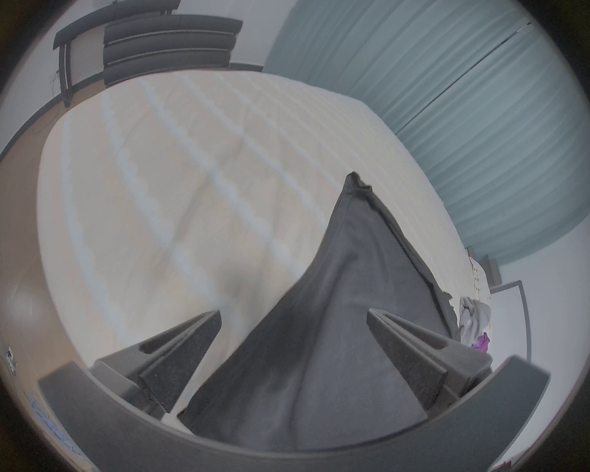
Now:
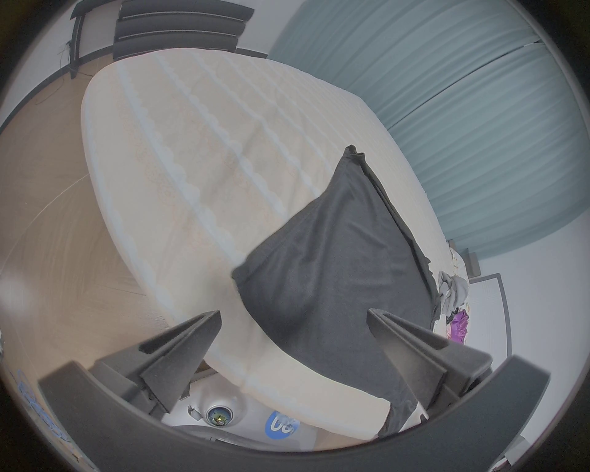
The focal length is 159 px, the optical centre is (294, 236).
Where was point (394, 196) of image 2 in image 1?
[411, 225]
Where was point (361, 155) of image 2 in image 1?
[368, 189]
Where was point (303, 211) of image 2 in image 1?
[270, 317]
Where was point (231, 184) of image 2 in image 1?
[162, 295]
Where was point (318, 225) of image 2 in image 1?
[292, 335]
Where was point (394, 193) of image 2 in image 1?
[411, 220]
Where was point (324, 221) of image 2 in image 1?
[303, 325]
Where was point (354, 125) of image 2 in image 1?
[358, 138]
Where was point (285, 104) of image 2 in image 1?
[259, 129]
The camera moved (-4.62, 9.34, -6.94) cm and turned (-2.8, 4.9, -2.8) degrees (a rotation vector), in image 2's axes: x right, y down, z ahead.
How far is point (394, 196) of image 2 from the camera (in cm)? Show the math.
Match in image 1: (411, 225)
Lens distortion: too large to triangulate
Depth by eye ≈ 43.7 cm
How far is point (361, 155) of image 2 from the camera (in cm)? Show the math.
Match in image 1: (368, 189)
Lens distortion: too large to triangulate
Depth by eye ≈ 33.2 cm
